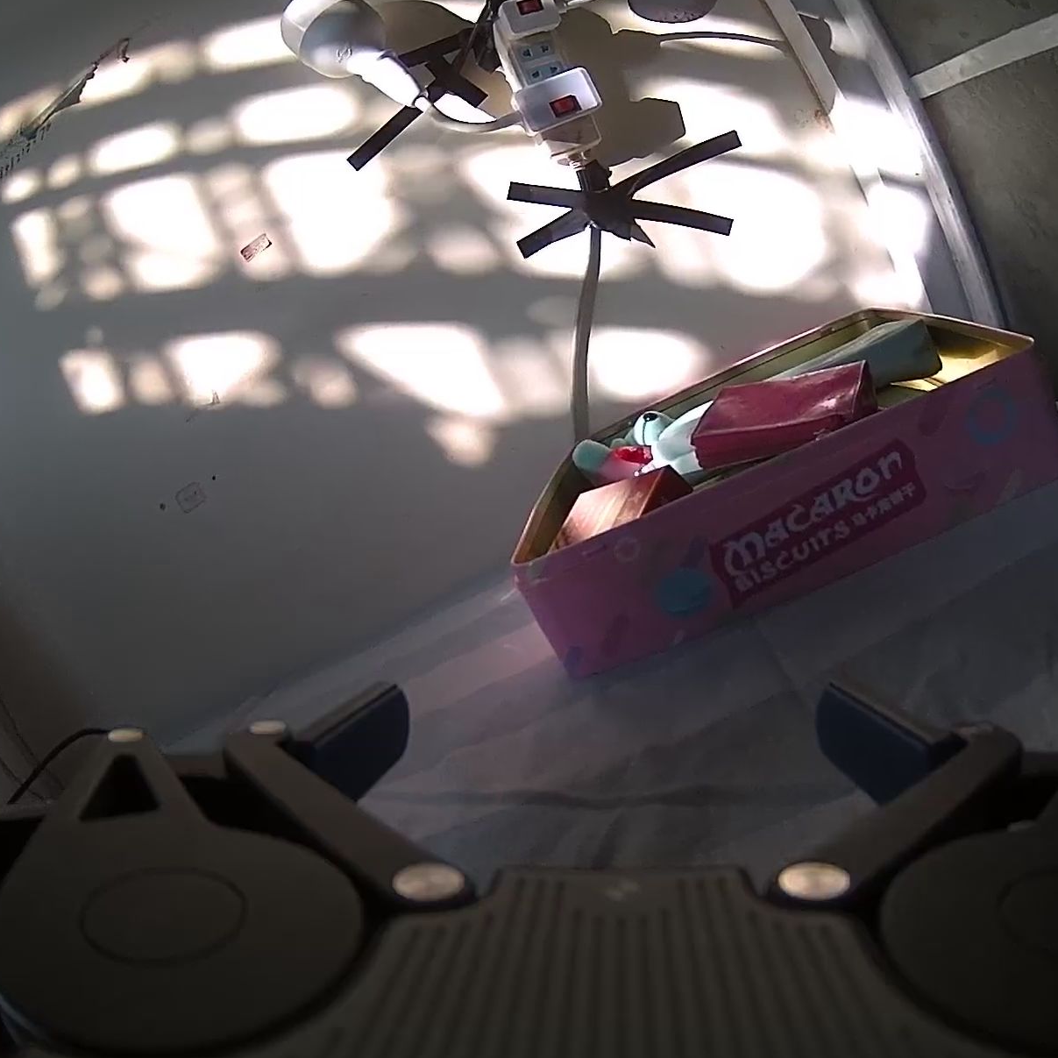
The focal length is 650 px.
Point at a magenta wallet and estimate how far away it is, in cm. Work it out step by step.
Location: (768, 417)
Edge pixels: (693, 433), (875, 395)
Apparent size = √((875 - 693)² + (433 - 395)²) = 186 px
Actual size ≈ 10.7 cm
Distance from the camera = focal length · actual size / apparent size = 650 · 10.7 / 186 = 37.4 cm
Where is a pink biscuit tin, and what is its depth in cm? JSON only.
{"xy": [957, 442], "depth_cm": 28.2}
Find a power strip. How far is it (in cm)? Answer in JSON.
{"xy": [553, 97], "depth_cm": 44.1}
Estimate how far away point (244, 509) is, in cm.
57.7
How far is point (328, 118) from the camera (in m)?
0.470
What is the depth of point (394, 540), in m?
0.610
